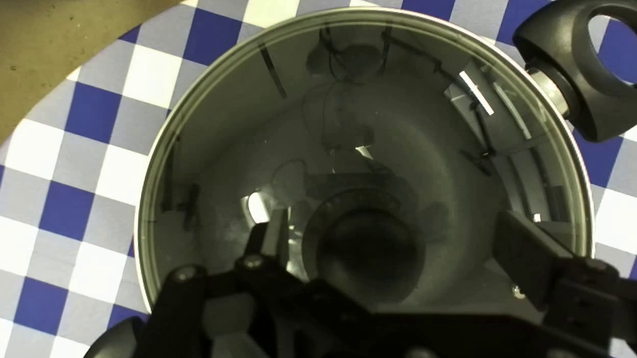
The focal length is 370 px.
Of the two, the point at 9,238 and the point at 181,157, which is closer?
the point at 181,157

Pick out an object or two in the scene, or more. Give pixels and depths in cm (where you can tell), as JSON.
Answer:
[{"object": "lid", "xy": [369, 147], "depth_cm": 30.8}, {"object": "dark knob", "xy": [369, 252]}]

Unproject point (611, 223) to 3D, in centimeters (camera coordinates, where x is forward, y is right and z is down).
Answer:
(30.7, 24.0, 3.7)

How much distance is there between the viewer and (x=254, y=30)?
30.9 cm

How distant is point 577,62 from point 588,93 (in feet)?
0.058

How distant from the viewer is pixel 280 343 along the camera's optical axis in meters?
0.100

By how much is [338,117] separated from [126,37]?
0.190 m

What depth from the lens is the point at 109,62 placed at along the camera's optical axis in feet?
1.037

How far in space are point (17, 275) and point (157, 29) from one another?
0.248 m

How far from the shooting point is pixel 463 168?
294mm

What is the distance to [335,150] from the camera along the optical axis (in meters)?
0.309

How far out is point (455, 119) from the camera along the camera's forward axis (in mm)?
282

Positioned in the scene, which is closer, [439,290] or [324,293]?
[324,293]

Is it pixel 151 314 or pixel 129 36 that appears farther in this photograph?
pixel 129 36

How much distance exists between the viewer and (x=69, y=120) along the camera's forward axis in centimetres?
32.1

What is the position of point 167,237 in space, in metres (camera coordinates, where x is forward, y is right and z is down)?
(0.237, -0.096, 0.037)

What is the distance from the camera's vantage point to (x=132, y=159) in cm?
32.0

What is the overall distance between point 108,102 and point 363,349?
32.2 centimetres
